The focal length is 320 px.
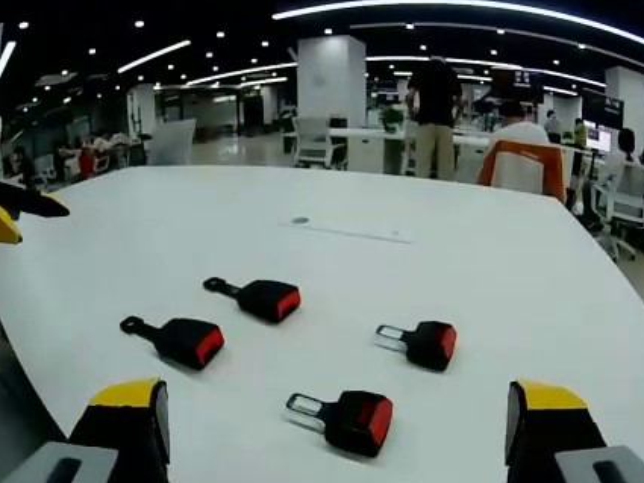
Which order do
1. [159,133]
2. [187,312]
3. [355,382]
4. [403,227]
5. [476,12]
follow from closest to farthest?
[355,382], [187,312], [403,227], [159,133], [476,12]

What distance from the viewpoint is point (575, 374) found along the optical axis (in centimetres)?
26.1

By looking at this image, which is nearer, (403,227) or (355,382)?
(355,382)

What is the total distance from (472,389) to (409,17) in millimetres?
5431

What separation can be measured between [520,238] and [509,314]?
362 millimetres

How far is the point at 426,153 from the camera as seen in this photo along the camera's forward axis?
2.604 m

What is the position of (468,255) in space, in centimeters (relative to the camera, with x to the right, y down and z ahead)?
(28.5, 2.5, 57.8)

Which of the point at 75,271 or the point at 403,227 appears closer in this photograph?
the point at 75,271

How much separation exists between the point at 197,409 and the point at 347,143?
3102 millimetres

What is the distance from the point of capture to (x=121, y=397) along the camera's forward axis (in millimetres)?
82

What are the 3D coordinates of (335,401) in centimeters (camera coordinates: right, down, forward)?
(1.2, 13.8, 25.2)

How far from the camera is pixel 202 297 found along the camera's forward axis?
1.461 feet

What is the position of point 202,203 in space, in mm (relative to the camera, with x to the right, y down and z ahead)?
(-360, -115, 918)

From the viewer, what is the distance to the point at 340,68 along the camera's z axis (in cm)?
446.0

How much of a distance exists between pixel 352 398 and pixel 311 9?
506.0 centimetres

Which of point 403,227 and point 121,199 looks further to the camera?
point 121,199

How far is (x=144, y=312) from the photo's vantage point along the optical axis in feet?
1.319

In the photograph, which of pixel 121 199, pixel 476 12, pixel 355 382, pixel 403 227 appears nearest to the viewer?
pixel 355 382

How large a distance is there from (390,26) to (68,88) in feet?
19.959

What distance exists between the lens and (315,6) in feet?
12.451

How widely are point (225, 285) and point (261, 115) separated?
19.452 feet

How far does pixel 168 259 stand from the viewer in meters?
0.565

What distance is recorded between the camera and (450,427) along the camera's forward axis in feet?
0.765
